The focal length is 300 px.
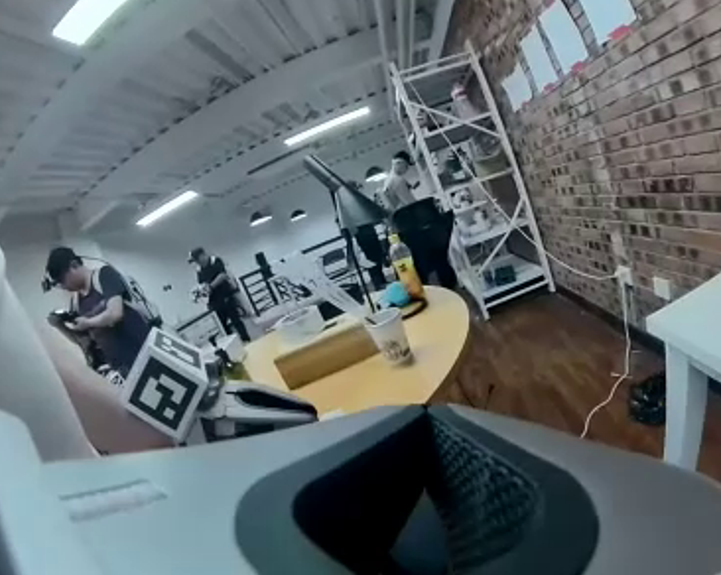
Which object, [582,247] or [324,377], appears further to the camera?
[582,247]

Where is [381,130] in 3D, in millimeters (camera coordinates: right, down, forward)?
(237, -2285, 3999)

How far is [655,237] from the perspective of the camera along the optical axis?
2.559 feet

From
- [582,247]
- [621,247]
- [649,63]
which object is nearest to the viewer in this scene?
[649,63]

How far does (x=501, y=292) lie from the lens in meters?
2.141

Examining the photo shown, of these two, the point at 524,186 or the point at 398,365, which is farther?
the point at 524,186

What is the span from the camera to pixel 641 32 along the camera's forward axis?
17.50 inches

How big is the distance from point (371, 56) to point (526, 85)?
2.193m

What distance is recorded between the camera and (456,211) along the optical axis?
214.5cm

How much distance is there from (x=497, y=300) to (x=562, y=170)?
1.140 metres

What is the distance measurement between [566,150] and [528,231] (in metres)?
0.908

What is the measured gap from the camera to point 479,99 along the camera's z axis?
188.3 centimetres

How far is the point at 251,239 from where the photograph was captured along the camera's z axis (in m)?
4.653

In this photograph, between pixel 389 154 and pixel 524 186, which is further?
pixel 389 154

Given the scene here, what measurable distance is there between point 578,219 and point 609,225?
288mm

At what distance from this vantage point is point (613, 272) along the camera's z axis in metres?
1.154

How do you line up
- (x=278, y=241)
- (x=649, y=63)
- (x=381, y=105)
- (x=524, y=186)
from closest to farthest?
(x=649, y=63), (x=524, y=186), (x=381, y=105), (x=278, y=241)

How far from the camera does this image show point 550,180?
4.801ft

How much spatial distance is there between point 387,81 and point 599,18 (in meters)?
3.424

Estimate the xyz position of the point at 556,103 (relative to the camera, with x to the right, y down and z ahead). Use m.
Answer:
(0.919, -0.901, 1.071)

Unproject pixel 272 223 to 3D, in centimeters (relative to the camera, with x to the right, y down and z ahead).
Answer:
(-136.5, -96.3, 454.1)

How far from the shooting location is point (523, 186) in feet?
6.045

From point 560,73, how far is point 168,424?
1.655 m
